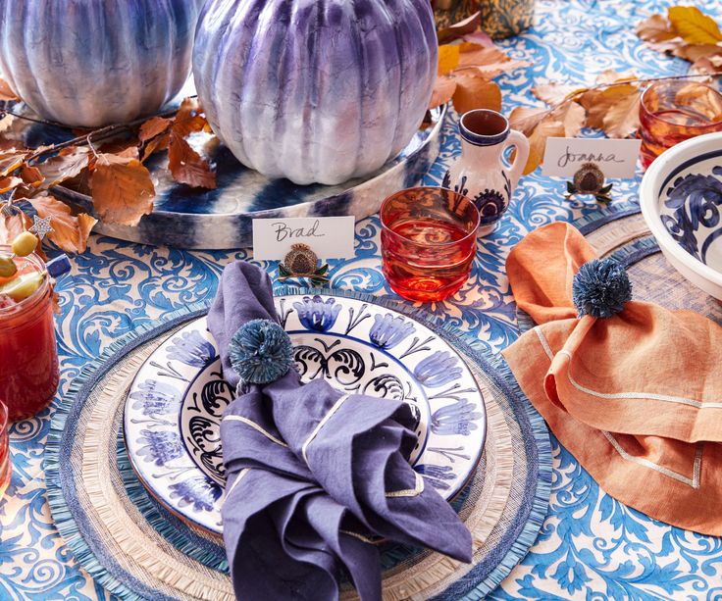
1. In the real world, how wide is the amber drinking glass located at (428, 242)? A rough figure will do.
About 8 cm
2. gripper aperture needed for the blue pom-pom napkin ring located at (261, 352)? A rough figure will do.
About 5 cm
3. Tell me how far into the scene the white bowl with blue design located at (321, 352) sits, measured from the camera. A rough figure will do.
About 106 cm
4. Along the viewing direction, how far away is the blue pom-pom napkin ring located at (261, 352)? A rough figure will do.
About 97 cm
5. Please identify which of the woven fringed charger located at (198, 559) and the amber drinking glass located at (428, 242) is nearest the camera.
The woven fringed charger
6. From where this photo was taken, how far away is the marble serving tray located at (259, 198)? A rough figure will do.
About 122 cm
